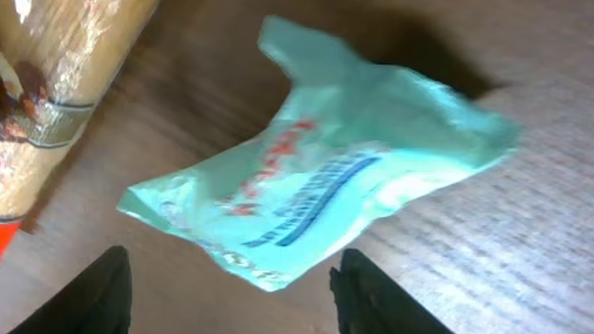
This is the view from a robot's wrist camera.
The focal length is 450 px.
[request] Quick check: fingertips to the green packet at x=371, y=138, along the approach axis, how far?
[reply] 33 mm
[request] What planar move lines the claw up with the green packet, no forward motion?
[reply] 37 mm right; 14 mm up
